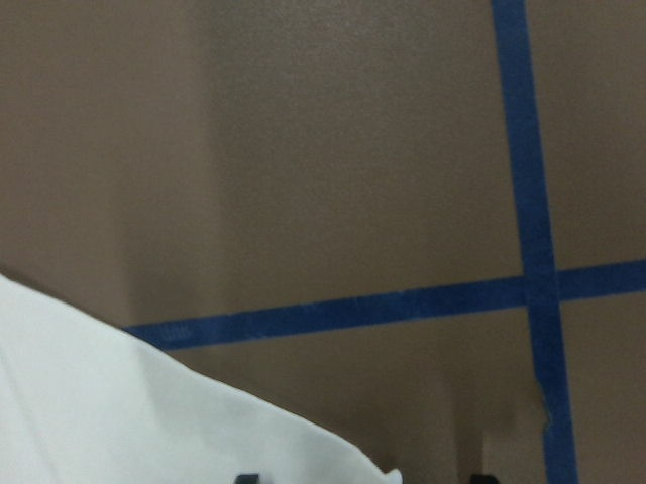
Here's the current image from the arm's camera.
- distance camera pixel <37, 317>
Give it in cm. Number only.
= 16.1
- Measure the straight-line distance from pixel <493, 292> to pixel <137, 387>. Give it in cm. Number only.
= 12.3
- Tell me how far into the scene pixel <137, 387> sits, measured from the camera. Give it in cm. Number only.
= 16.0
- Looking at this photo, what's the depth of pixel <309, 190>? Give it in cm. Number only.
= 15.3
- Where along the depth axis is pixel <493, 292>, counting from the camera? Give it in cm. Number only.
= 15.1
